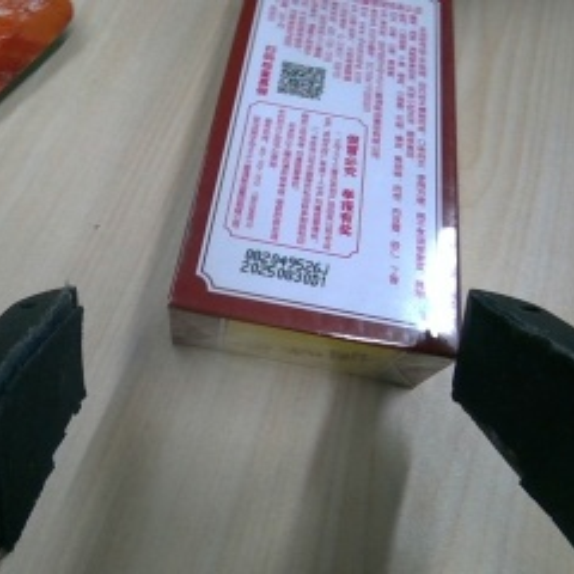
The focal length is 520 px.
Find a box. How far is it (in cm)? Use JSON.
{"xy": [319, 283], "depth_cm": 10.4}
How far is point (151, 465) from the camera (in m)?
0.111
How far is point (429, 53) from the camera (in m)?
0.135
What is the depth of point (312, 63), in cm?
13.1
